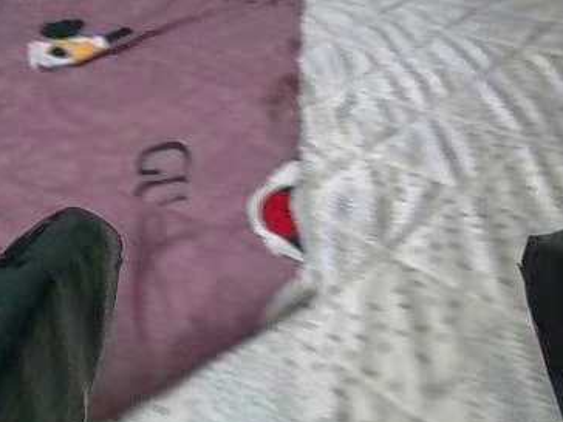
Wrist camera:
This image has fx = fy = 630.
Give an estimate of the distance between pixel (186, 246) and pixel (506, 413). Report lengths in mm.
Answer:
211 mm
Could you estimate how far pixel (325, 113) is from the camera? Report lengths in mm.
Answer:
622 mm
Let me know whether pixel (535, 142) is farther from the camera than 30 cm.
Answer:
yes
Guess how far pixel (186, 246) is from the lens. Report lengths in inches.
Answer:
15.8 in
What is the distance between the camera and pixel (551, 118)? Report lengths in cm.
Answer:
59.8 cm
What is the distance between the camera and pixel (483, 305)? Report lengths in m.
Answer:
0.410 m
